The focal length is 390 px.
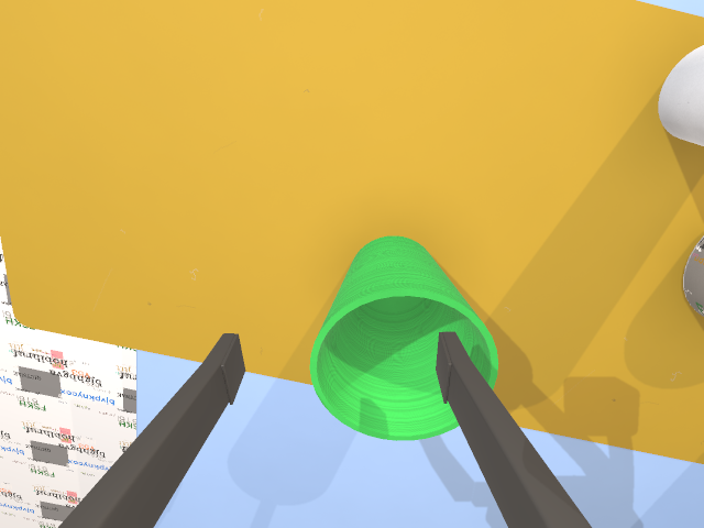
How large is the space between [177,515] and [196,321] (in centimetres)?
22.5

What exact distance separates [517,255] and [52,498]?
2060 millimetres

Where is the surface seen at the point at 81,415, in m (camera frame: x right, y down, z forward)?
(-0.940, 0.526, 1.353)

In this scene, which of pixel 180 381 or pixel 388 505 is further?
pixel 388 505

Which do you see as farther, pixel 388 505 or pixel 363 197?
pixel 388 505

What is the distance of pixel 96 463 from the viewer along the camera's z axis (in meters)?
1.449

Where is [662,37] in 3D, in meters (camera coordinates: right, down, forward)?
(0.158, -0.115, 0.197)

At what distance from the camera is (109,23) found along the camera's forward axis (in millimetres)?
207

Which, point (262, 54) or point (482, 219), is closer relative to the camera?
point (262, 54)

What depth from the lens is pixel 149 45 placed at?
0.690 ft

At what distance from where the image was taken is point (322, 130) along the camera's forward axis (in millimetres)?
223

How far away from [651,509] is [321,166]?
40.1cm

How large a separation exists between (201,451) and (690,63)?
1.375 ft

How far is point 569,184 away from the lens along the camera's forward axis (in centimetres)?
22.9

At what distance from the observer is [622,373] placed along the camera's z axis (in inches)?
11.03

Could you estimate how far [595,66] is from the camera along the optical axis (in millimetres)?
204

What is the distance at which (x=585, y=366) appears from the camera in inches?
11.00

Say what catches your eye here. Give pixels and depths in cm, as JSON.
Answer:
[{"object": "cup", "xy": [394, 343], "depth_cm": 23.8}]
